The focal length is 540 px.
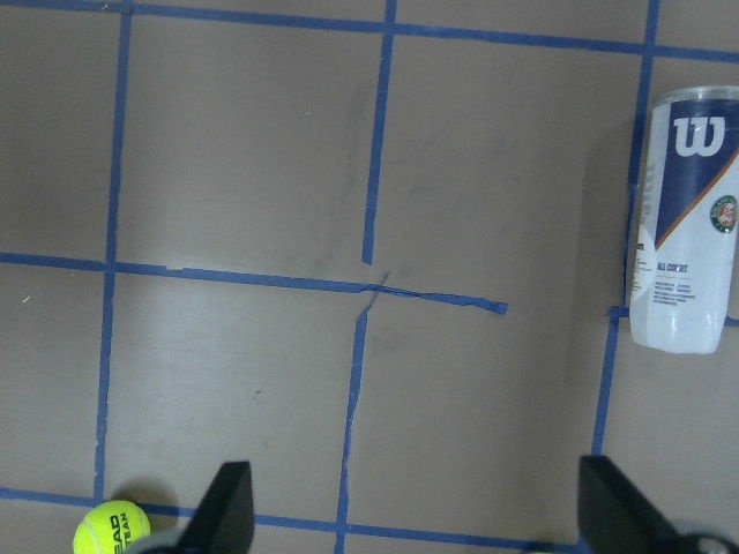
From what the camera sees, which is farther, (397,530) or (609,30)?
(397,530)

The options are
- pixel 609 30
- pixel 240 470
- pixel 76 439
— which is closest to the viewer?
pixel 240 470

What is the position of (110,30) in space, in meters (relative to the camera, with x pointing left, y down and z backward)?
(0.242, -0.231, -0.496)

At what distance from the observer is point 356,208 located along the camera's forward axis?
503 millimetres

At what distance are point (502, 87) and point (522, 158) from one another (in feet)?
0.223

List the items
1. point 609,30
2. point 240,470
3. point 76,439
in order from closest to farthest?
point 240,470 → point 609,30 → point 76,439

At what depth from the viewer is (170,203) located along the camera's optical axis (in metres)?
0.506

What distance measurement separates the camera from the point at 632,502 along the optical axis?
11.9 cm

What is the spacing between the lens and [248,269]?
50.9 centimetres

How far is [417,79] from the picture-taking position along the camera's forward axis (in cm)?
49.4

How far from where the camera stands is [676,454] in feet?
1.688

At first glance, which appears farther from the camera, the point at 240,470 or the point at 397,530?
the point at 397,530

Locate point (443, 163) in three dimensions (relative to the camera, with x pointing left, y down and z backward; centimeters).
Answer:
(-6.8, -10.8, -49.9)

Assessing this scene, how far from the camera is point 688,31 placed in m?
0.486

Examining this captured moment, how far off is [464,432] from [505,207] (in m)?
0.218

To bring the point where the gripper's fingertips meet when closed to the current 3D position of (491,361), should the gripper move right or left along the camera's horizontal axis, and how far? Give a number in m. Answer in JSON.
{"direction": "right", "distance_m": 0.103}

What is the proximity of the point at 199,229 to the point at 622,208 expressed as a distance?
1.308ft

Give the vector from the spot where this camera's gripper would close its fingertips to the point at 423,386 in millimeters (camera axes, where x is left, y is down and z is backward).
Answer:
(-38, 45, -354)

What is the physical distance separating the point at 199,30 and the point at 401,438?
16.84 inches

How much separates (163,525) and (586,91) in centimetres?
58.1

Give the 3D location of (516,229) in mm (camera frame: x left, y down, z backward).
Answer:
(-136, -47, -502)

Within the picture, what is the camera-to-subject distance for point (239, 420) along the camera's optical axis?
52.0 centimetres

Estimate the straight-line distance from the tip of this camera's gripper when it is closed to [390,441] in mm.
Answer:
372

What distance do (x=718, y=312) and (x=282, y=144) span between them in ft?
1.325

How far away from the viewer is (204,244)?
1.668ft

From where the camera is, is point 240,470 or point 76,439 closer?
point 240,470

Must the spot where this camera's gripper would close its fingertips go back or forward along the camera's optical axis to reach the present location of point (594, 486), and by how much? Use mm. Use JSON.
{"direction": "back", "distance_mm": 26}
